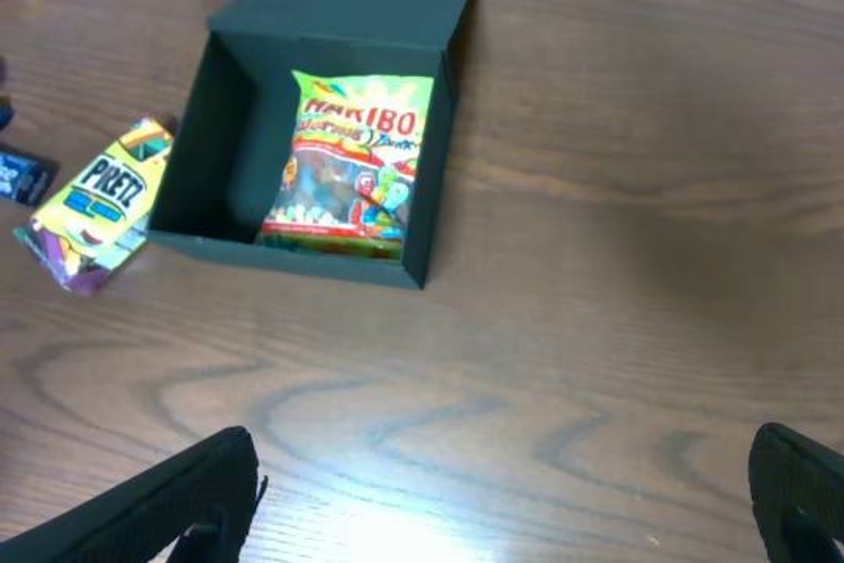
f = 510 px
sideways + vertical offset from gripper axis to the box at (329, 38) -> left by 13.5 cm / up by 7.9 cm
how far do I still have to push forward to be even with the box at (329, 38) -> 37.2 cm
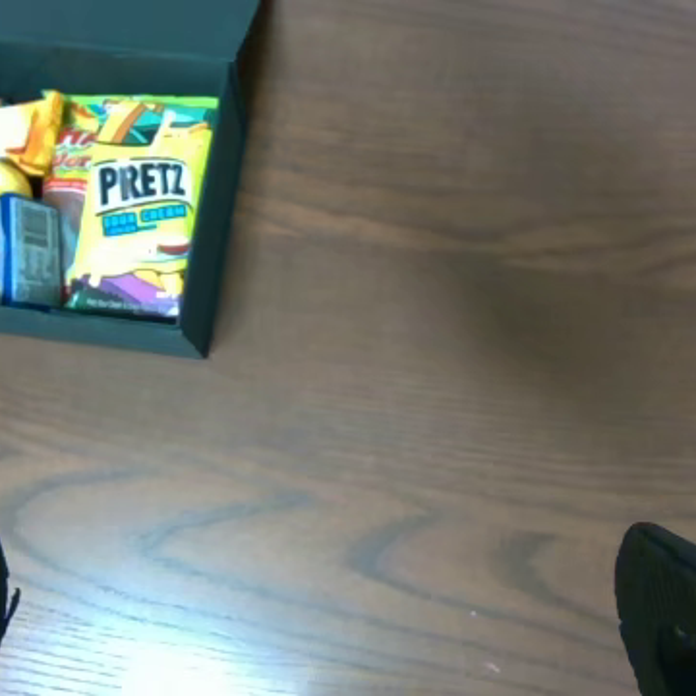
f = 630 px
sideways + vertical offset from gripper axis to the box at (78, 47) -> left by 14.6 cm / up by 7.9 cm
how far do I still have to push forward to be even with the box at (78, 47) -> 37.2 cm
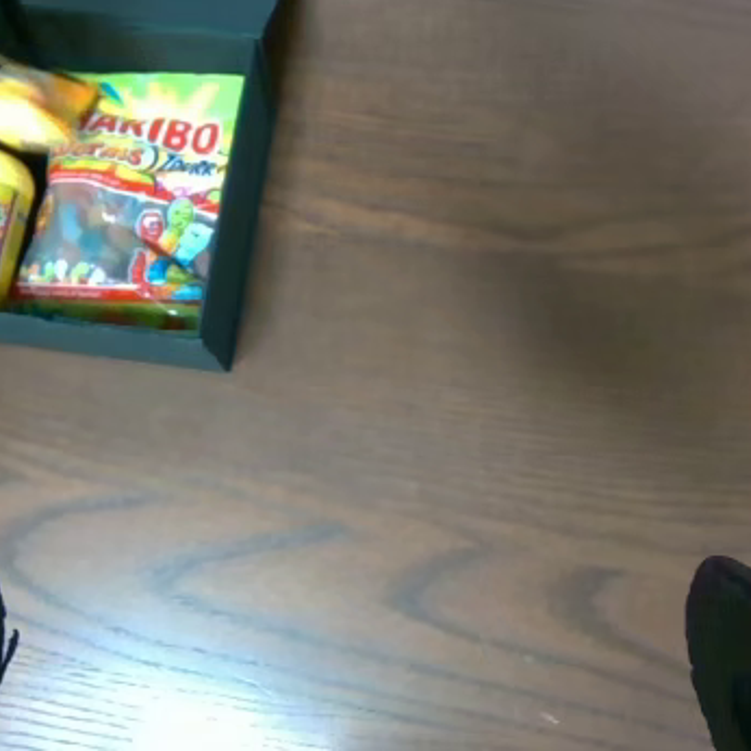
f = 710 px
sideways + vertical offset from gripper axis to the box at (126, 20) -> left by 12.1 cm / up by 8.0 cm
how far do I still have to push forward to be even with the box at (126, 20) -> 37.2 cm
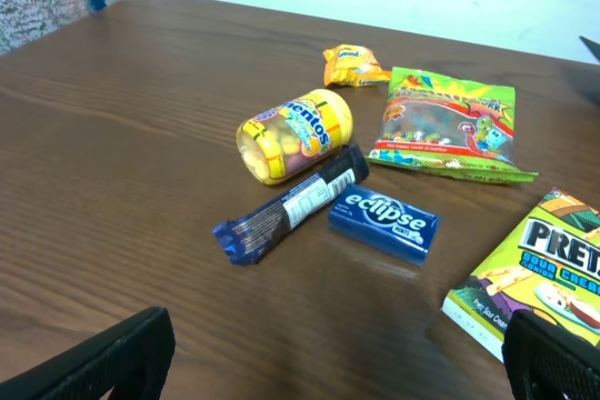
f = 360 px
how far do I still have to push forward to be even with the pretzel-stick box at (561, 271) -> 11.5 cm
